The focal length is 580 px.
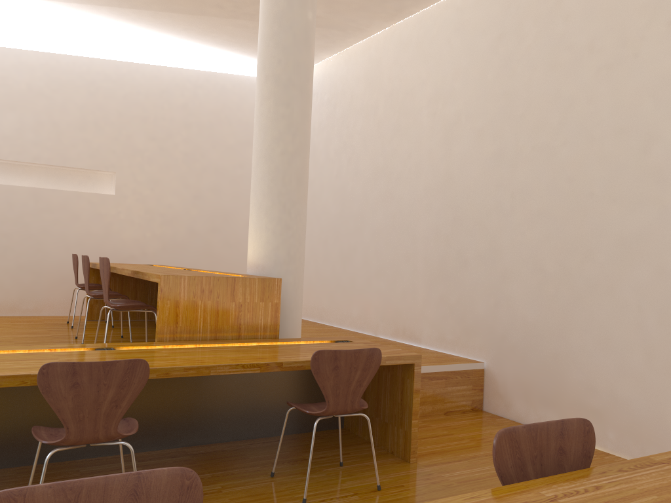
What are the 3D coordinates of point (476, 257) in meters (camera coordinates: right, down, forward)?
(1.14, 0.05, 4.69)

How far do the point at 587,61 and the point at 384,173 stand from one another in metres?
2.39

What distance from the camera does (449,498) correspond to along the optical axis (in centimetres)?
125

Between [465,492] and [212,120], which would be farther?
[212,120]

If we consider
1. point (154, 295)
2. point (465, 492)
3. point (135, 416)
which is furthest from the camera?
point (154, 295)

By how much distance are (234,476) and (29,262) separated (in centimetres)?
442

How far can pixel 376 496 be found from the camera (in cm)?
275

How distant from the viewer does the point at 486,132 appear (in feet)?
15.3

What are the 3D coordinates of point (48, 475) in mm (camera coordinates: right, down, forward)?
(-1395, 1089, 2821)

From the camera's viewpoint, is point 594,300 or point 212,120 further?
point 212,120

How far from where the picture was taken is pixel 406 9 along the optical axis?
5.49 metres

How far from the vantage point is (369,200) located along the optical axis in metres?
6.10

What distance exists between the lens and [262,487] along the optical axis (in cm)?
280

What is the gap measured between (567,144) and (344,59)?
345 centimetres

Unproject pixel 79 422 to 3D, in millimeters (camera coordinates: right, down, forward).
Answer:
(-946, 631, 2148)

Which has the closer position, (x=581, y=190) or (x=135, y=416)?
(x=135, y=416)

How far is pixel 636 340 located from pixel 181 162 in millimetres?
5345

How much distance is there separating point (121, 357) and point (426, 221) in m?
3.21

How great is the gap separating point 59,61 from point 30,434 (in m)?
4.78

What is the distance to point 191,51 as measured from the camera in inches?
281

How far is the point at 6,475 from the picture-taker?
9.20 ft

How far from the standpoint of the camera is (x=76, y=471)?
290cm

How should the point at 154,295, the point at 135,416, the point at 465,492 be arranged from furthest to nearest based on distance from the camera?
the point at 154,295 > the point at 135,416 > the point at 465,492
